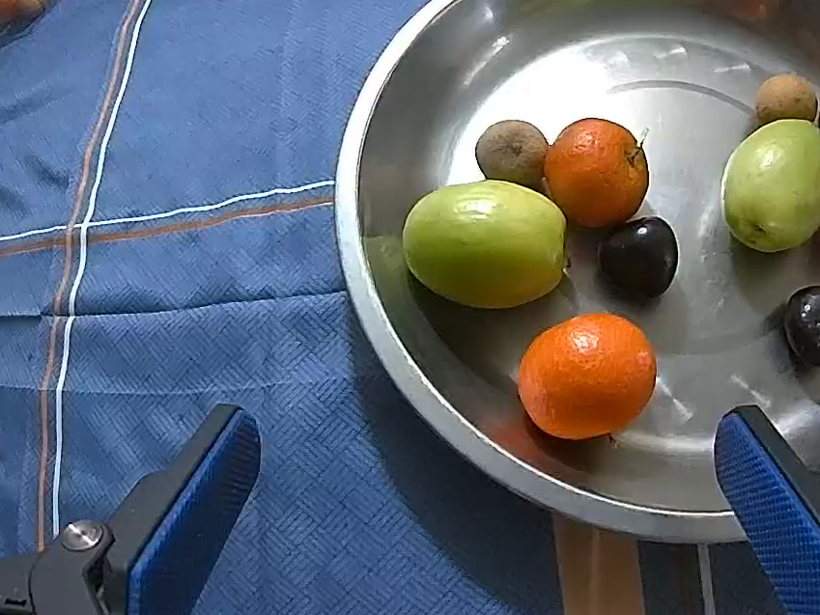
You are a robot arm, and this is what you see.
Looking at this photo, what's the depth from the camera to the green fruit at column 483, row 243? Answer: As far as I can tell, the green fruit at column 483, row 243 is 170 millimetres from the camera.
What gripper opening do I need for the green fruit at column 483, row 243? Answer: In reality, the green fruit at column 483, row 243 is 48 millimetres wide.
